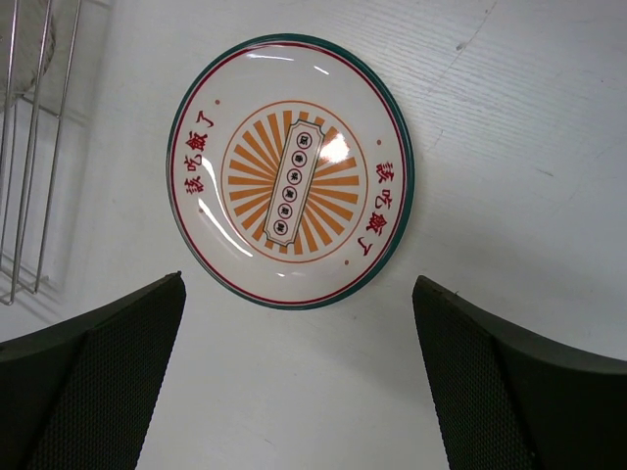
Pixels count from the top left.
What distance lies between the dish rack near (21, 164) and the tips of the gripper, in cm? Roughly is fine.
42
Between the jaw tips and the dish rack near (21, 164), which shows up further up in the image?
the dish rack near (21, 164)
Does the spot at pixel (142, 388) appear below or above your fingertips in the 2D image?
below
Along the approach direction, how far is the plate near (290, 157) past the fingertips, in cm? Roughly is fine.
14
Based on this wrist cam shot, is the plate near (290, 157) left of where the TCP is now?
yes
